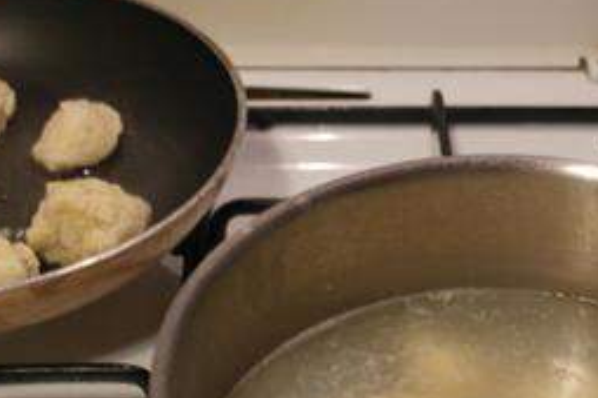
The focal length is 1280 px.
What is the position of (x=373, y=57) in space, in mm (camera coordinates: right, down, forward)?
(57, -108, 981)

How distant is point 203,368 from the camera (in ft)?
1.98

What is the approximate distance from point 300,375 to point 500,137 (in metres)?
0.30

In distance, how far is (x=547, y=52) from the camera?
3.21 feet

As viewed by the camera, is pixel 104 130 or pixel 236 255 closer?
pixel 236 255

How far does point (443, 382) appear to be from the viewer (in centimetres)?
66

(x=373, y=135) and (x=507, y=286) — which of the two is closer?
(x=507, y=286)

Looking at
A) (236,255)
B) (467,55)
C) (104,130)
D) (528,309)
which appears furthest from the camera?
(467,55)

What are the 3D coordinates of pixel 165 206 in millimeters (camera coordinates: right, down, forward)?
(-83, 4, 811)

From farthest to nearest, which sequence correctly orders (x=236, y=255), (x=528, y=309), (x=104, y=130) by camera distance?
(x=104, y=130)
(x=528, y=309)
(x=236, y=255)

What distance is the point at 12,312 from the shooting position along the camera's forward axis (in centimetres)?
66

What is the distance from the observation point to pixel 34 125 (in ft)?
2.86

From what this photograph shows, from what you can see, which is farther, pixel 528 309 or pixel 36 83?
pixel 36 83

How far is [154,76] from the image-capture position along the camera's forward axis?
0.89 meters

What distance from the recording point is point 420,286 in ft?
2.33

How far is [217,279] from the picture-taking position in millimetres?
584

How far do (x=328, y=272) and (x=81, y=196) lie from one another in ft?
0.53

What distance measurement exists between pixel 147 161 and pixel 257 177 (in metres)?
0.07

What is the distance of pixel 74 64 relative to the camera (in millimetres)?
905

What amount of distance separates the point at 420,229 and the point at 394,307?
0.05 meters

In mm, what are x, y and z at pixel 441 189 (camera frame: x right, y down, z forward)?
(74, -5, 663)

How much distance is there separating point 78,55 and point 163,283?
206mm

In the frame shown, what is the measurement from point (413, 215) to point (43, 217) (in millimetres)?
222
